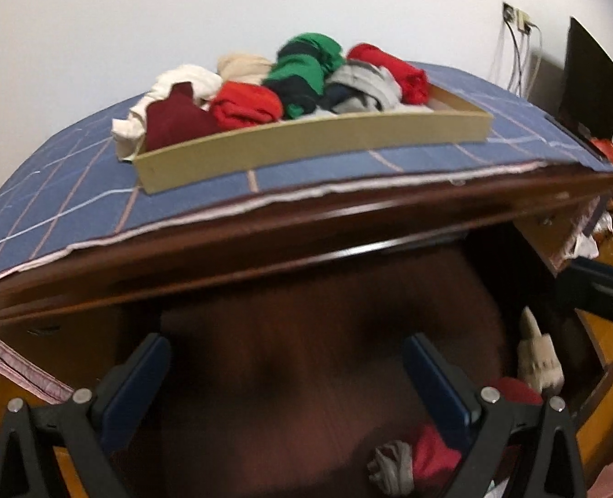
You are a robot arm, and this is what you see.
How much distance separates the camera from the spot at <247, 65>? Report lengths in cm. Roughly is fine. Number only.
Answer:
26
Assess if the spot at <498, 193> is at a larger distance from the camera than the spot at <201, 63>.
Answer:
No.
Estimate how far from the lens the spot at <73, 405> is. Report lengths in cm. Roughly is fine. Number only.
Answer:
5
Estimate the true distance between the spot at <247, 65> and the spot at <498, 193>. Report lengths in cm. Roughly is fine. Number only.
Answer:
28
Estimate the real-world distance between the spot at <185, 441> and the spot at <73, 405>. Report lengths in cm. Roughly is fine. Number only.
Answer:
18
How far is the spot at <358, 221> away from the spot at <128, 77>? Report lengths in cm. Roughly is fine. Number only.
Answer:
65
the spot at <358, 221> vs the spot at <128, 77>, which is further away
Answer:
spot at <128, 77>
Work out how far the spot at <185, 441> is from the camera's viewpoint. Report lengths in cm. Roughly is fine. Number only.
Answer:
18
